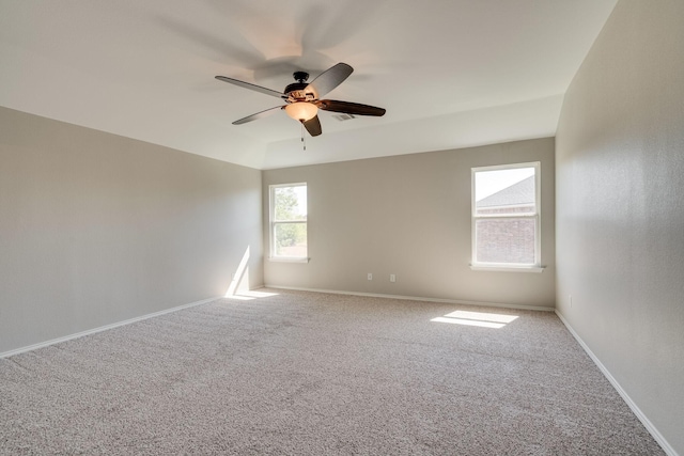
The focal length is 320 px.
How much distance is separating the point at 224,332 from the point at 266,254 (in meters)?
2.90

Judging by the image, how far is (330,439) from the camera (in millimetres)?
1806

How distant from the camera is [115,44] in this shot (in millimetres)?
2586

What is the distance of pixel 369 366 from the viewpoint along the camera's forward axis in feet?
9.05

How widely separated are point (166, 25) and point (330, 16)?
1.22 metres

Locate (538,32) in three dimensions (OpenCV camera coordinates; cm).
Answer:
(155, -155, 252)

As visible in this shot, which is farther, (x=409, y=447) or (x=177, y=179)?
(x=177, y=179)

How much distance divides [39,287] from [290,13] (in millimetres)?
3658

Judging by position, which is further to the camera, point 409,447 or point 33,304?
point 33,304

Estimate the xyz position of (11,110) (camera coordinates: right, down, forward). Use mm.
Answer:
(-3201, -1138, 3080)

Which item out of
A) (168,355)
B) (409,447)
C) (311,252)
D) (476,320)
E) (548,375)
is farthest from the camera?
(311,252)

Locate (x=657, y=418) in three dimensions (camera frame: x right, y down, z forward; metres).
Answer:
(1.74, 1.05, 1.75)

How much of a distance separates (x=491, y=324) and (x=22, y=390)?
449 centimetres

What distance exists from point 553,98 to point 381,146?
93.6 inches

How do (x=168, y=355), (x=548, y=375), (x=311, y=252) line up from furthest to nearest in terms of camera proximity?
(x=311, y=252) → (x=168, y=355) → (x=548, y=375)

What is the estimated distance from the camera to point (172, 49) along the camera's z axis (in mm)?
2672

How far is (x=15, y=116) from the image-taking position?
3117 millimetres

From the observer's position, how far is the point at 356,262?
18.7ft

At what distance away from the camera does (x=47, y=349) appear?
3.21m

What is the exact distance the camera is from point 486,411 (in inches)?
81.2

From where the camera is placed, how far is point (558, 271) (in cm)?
421

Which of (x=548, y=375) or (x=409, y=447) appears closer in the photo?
(x=409, y=447)

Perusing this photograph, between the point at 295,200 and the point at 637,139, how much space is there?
518cm
